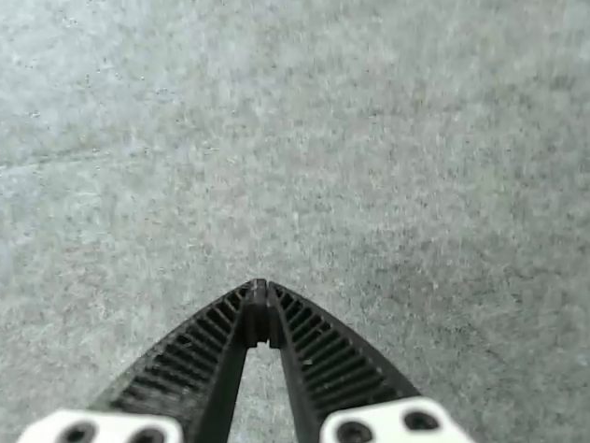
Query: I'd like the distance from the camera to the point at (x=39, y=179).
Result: ~23.7 cm
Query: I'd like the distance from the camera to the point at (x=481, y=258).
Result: ~18.3 cm
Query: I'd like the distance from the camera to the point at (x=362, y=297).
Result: ~18.5 cm
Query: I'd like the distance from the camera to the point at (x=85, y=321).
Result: ~20.3 cm
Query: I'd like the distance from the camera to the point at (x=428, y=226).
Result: ~19.1 cm
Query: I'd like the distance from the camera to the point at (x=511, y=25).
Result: ~21.8 cm
